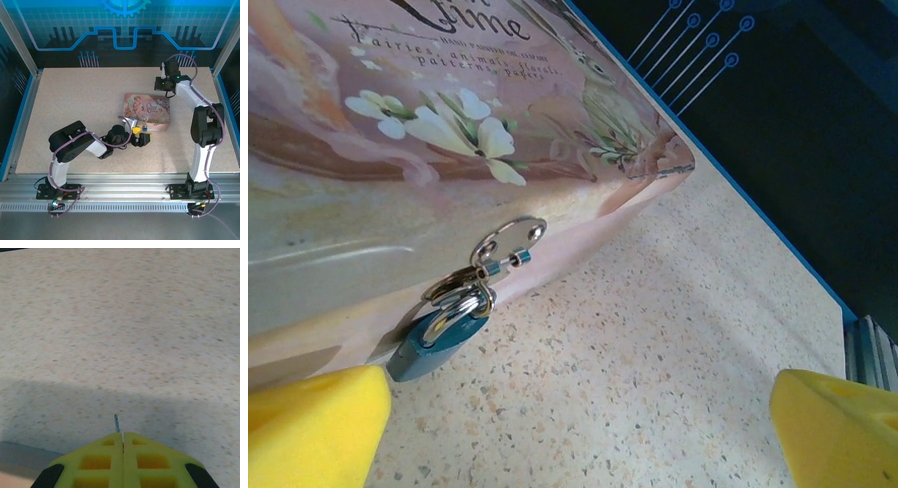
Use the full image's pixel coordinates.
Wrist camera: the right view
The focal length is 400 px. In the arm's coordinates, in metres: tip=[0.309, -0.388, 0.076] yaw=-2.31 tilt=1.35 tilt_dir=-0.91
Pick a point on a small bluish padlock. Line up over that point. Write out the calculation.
Small bluish padlock: at (433, 343)
Where the gripper would land: (465, 462)
Error right in the picture ≈ -0.031 m
Error up in the picture ≈ 0.013 m
Picture right, in the arm's axes = (cos(yaw), sin(yaw)) = (cos(-2.31), sin(-2.31)) = (-0.674, -0.739)
Picture up, in the arm's axes = (-sin(yaw), cos(yaw)) = (0.739, -0.674)
Move = error right · picture right + error up · picture up = -0.031 · (-0.674, -0.739) + 0.013 · (0.739, -0.674) = (0.031, 0.014) m
Goal = tip + move = (0.309, -0.388) + (0.031, 0.014) = (0.340, -0.374) m
Length of the move = √(0.031² + 0.014²) = 0.034 m
Lined up already (within 0.02 m)? 0.034 ≥ 0.02, so no
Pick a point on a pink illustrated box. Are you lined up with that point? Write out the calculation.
Pink illustrated box: at (400, 151)
Where the gripper would land: (465, 462)
Error right in the picture ≈ -0.057 m
Error up in the picture ≈ 0.021 m
Picture right, in the arm's axes = (cos(yaw), sin(yaw)) = (cos(-2.31), sin(-2.31)) = (-0.674, -0.739)
Picture up, in the arm's axes = (-sin(yaw), cos(yaw)) = (0.739, -0.674)
Move = error right · picture right + error up · picture up = -0.057 · (-0.674, -0.739) + 0.021 · (0.739, -0.674) = (0.054, 0.028) m
Goal = tip + move = (0.309, -0.388) + (0.054, 0.028) = (0.363, -0.360) m
Length of the move = √(0.054² + 0.028²) = 0.061 m
Lined up (within 0.02 m)? 0.061 ≥ 0.02, so no
